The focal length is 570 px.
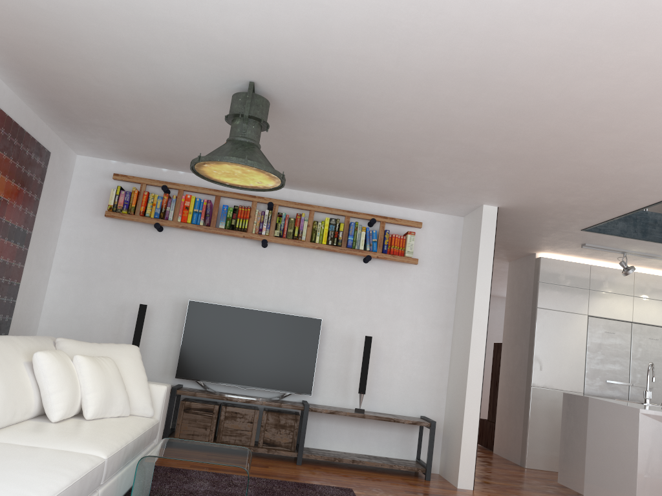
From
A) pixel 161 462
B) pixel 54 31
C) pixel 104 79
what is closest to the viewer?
pixel 54 31

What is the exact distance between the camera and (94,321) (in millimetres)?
5285

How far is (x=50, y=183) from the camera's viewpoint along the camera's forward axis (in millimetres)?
5014

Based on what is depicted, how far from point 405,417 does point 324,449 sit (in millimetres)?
800

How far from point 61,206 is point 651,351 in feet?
22.1

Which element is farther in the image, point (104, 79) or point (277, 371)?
point (277, 371)

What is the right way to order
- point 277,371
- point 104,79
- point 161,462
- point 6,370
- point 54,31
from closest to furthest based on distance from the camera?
point 6,370, point 54,31, point 104,79, point 161,462, point 277,371

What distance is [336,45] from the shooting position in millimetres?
2908

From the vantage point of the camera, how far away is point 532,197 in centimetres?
491

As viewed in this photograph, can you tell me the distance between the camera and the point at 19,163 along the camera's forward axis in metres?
4.37

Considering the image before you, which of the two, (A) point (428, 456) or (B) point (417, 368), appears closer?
(A) point (428, 456)

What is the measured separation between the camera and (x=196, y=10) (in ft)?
9.06

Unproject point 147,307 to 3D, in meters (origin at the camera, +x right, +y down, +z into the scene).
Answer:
(-1.72, 0.56, 5.36)

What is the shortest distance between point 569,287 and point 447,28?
506cm

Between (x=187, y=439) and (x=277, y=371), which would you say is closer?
(x=187, y=439)

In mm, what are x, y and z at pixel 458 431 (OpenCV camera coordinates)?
(1121, 1618, 5061)

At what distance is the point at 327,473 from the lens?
4.75 meters

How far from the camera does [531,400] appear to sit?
6.59m

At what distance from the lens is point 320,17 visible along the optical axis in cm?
268

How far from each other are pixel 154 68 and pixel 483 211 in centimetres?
318

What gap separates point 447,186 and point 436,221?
0.91 m

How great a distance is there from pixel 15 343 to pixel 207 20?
2.03 metres

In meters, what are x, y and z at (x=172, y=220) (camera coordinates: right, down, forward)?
(-1.49, -0.26, 5.37)
